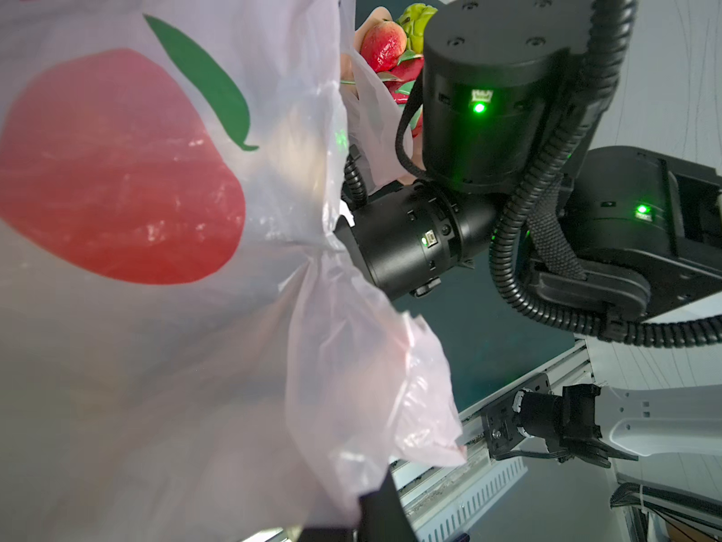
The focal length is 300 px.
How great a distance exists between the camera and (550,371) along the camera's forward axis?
1.921ft

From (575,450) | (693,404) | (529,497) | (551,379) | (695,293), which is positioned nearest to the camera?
(695,293)

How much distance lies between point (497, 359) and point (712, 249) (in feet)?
1.335

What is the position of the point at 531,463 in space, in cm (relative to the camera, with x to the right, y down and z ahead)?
(27.7, 29.1, 50.5)

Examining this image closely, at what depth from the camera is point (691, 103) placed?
518mm

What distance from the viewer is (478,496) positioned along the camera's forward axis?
43.0 centimetres

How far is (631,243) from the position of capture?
133mm

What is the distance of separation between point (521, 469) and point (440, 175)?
20.81 inches

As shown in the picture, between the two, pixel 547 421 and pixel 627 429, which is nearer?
pixel 627 429

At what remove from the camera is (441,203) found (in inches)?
6.02

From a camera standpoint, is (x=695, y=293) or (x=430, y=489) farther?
(x=430, y=489)

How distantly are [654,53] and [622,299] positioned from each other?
679mm

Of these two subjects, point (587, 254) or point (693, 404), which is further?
point (693, 404)

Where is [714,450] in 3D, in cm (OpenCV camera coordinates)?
(34.0, 16.1, 30.3)

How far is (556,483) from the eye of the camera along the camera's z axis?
0.535 metres

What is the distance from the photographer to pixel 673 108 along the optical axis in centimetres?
53.5

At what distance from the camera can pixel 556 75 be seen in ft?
0.336

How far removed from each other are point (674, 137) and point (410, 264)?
692mm

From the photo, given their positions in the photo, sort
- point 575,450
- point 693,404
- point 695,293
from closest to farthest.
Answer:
point 695,293 → point 693,404 → point 575,450

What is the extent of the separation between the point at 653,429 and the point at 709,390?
63mm

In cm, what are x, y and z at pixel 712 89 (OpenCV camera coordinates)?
(56.9, -27.6, 49.8)

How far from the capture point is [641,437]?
13.58 inches

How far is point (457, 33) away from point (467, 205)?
0.068m
